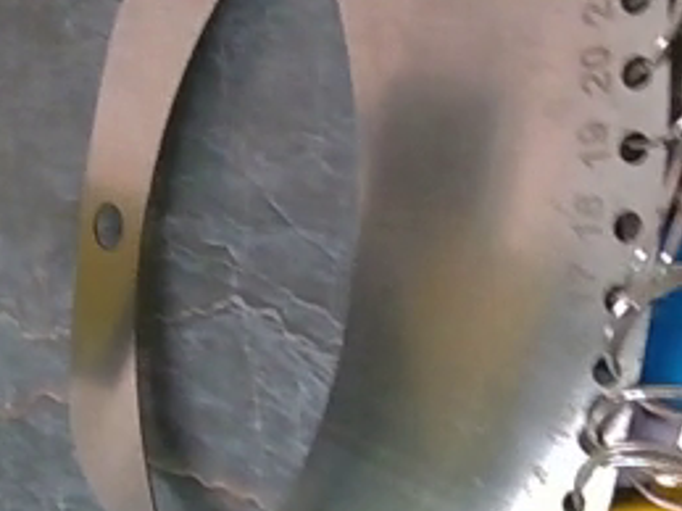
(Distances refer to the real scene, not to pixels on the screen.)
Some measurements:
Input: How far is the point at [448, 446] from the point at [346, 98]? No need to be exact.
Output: 61 mm
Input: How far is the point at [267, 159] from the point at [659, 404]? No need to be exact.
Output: 85 mm
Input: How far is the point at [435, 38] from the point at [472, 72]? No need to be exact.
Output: 9 mm
